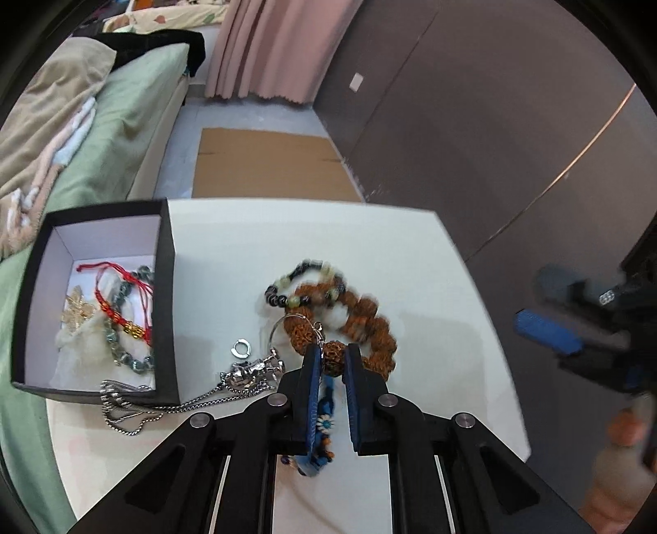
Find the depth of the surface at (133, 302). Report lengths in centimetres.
13.7

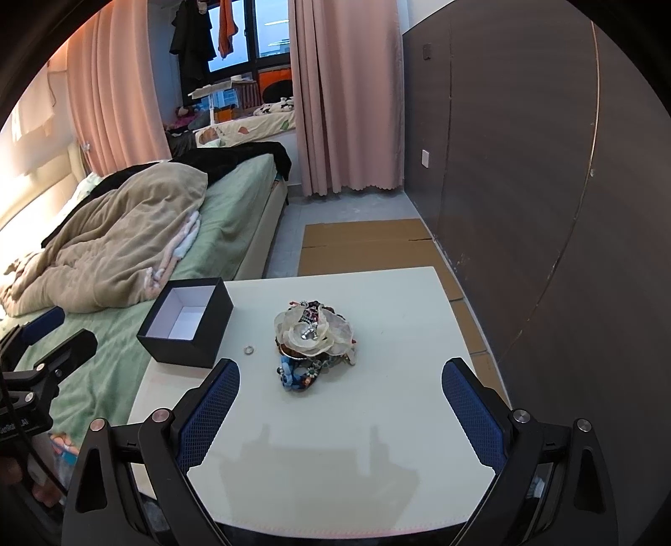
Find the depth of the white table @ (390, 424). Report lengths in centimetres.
23.1

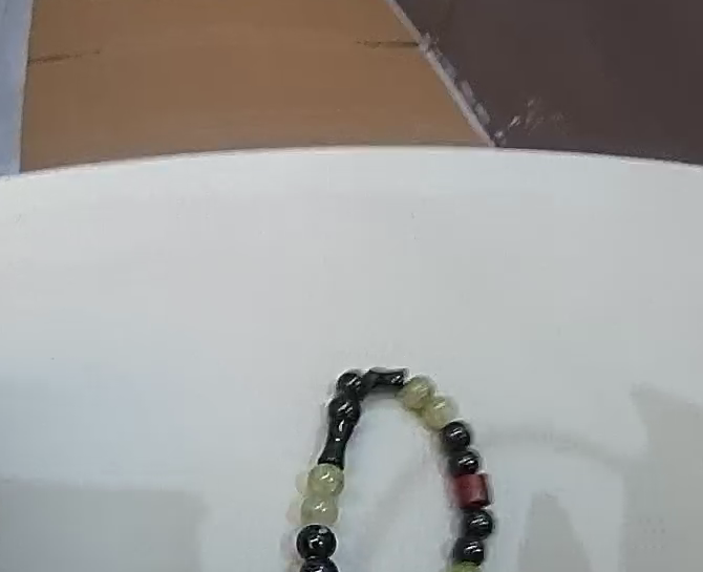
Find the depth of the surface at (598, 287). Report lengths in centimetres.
19.7

